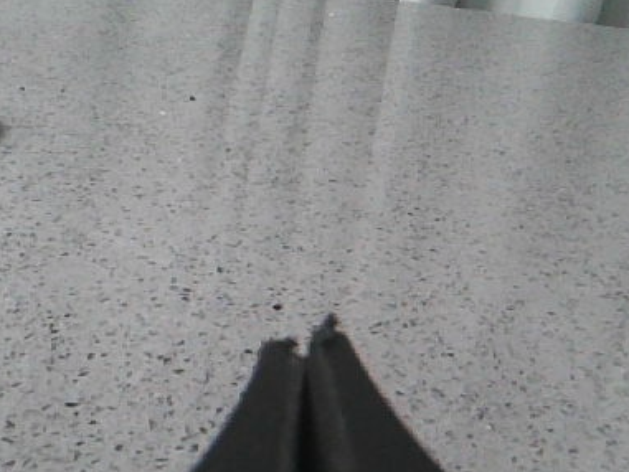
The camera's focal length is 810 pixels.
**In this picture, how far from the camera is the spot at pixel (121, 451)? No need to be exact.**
Estimated at 20 centimeters.

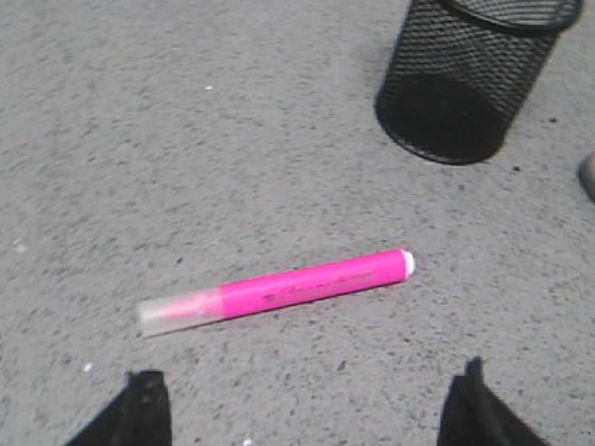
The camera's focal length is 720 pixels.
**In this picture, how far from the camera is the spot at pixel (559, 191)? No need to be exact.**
Estimated at 42 centimeters.

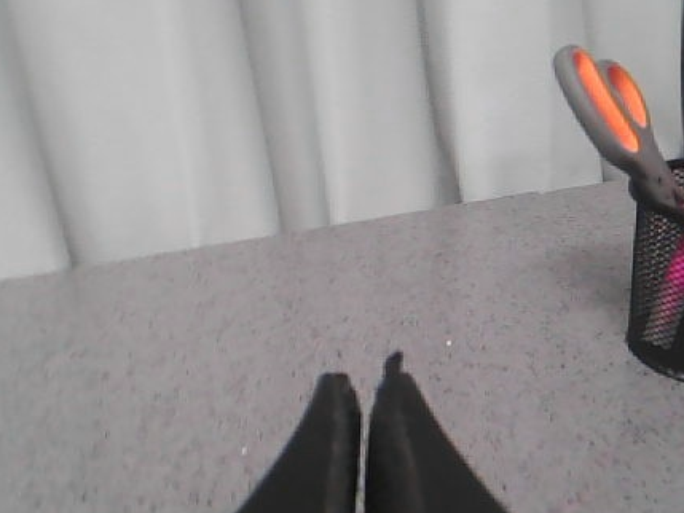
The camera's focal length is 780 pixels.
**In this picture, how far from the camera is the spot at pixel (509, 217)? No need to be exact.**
Estimated at 62 centimeters.

